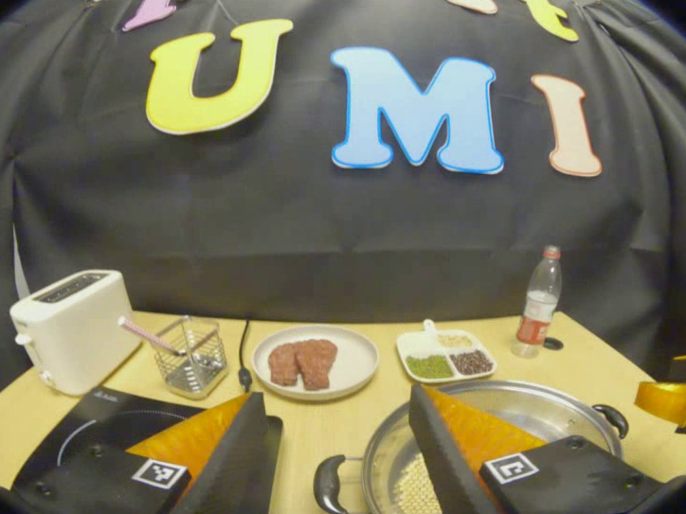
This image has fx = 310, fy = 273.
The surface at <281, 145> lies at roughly 0.55 m from the camera.
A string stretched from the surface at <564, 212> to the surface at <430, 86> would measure 0.48 m.
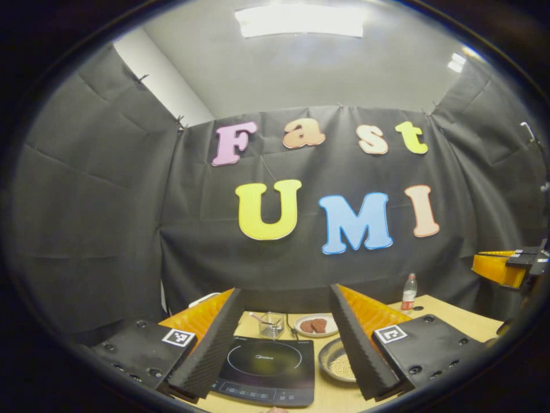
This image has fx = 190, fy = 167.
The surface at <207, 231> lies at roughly 0.97 m from the camera.
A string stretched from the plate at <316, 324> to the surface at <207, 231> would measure 0.78 m.
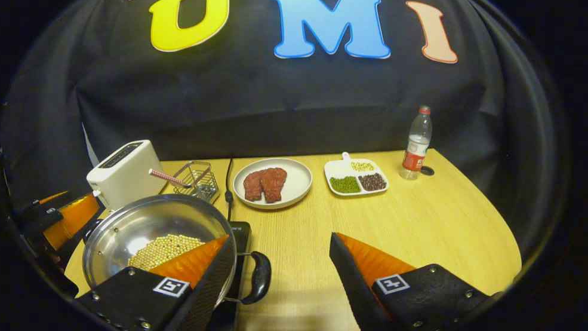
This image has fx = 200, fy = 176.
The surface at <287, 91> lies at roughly 0.51 m from the camera.
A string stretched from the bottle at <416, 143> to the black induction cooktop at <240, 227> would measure 0.46 m.
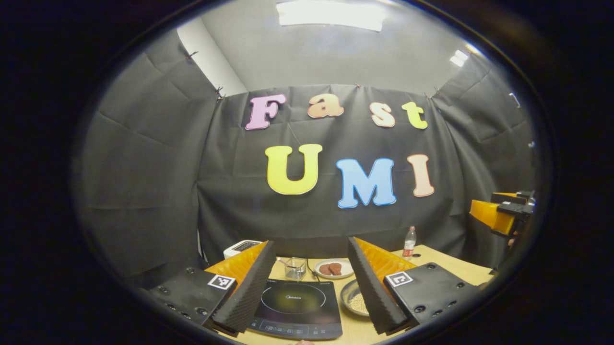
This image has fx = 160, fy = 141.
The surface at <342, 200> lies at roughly 0.88 m from the camera.
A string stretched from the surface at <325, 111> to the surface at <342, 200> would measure 0.71 m.
